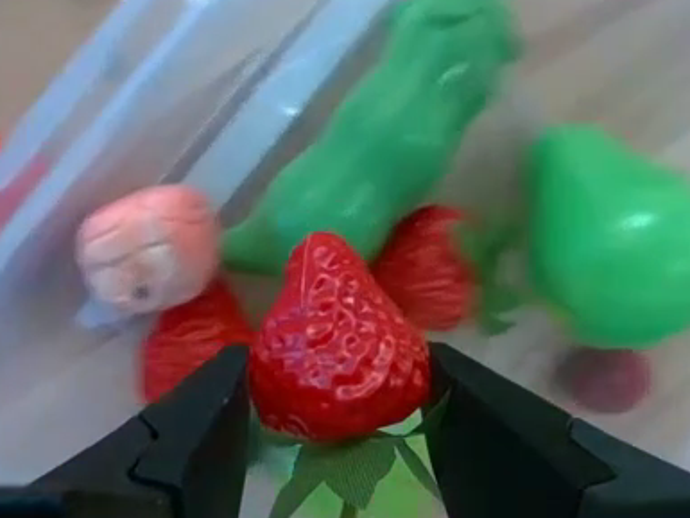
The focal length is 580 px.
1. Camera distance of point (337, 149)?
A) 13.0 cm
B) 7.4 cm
A
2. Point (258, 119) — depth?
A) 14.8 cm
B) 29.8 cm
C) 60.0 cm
A
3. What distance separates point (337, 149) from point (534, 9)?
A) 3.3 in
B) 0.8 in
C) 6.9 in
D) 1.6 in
A
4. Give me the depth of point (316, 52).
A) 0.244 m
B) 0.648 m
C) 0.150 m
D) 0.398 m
C
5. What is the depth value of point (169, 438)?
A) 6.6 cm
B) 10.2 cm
A
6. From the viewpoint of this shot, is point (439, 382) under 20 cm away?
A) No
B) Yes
B
